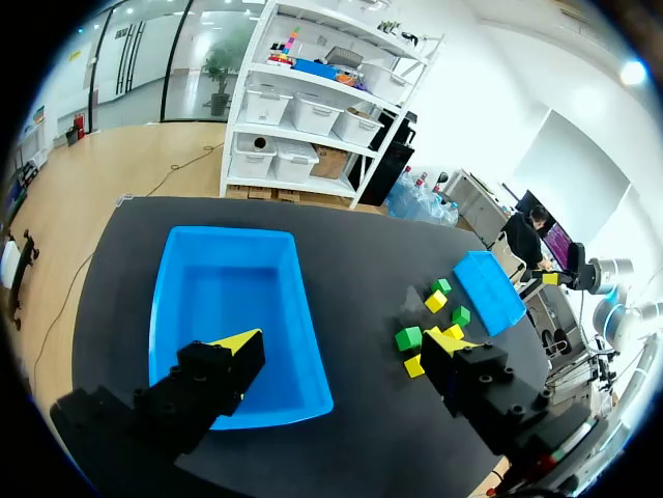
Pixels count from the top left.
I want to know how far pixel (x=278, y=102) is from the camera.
1053 millimetres
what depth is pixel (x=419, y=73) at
1357 millimetres
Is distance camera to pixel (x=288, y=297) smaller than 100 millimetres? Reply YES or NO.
NO
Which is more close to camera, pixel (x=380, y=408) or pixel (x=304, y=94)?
pixel (x=380, y=408)
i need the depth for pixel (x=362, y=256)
430 millimetres
